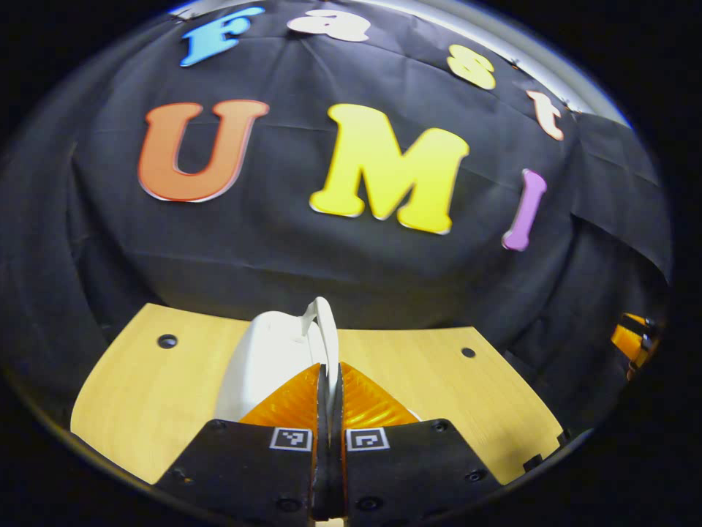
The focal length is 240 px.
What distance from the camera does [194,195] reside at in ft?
1.29

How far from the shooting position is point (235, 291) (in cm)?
49.3

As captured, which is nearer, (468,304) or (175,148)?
(175,148)

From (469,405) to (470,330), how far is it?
0.35 m

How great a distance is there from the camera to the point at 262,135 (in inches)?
15.02

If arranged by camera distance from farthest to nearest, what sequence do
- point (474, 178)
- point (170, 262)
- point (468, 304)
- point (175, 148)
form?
point (468, 304)
point (474, 178)
point (170, 262)
point (175, 148)

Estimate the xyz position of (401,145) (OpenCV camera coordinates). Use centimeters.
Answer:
(11.3, -29.2, 43.8)

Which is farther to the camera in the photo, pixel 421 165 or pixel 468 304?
pixel 468 304

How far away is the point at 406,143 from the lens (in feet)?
1.44

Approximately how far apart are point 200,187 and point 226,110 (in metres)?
0.20

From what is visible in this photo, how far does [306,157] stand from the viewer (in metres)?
0.42

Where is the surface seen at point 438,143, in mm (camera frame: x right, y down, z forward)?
(209, -316, 448)

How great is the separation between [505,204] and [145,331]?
101.1cm

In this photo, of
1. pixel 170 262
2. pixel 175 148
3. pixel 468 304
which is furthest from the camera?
pixel 468 304

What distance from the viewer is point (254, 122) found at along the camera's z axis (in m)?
0.37

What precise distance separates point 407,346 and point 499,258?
15.71 inches

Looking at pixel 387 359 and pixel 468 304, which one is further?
pixel 468 304

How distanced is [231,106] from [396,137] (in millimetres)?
372

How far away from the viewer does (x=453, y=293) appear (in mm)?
612

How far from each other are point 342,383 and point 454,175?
549 mm

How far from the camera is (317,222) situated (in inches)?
18.55

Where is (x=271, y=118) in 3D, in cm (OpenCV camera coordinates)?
(-15.7, -34.1, 37.1)

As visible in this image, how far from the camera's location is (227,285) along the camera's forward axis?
1.585 feet
